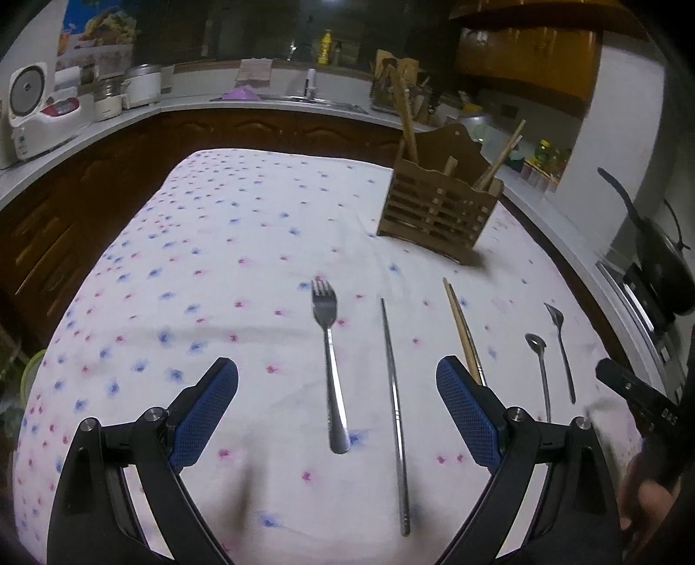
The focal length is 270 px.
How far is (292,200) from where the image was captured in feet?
1.312

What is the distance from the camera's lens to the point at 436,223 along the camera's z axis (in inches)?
13.52

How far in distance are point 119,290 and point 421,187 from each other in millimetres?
375

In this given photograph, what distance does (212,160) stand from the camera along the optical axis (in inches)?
18.96

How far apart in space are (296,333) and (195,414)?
0.157 metres

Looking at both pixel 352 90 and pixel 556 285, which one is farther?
pixel 352 90

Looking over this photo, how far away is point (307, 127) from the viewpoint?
43.72 inches

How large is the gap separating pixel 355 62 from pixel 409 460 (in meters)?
1.991

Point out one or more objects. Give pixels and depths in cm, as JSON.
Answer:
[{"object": "fork", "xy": [329, 343], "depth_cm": 22.8}, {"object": "cloth", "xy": [209, 244], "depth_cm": 29.1}]

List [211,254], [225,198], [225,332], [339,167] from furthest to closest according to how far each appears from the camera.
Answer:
1. [339,167]
2. [225,198]
3. [211,254]
4. [225,332]

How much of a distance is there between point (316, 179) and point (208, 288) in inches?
12.46

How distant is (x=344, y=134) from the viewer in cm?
114.2

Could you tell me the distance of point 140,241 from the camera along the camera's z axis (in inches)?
10.67

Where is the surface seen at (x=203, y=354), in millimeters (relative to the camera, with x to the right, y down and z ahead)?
(-106, 56, 195)

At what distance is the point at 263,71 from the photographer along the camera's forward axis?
4.118 ft

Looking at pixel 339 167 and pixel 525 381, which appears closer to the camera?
pixel 525 381

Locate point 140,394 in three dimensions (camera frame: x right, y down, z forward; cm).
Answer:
(-14.9, 8.4, 15.4)

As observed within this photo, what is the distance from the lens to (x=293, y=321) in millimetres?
238
